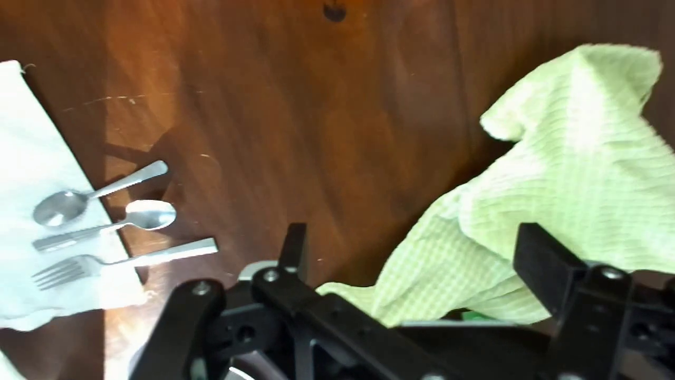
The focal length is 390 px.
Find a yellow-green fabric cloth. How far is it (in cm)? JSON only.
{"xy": [582, 180], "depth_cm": 34.1}
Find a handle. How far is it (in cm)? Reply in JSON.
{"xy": [155, 169], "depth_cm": 37.8}
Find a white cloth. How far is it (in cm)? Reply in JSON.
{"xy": [40, 172], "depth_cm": 36.7}
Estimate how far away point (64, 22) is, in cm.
31.5
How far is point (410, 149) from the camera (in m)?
0.38
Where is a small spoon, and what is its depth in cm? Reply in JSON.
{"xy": [61, 206], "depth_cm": 38.4}
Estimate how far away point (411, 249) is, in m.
0.40
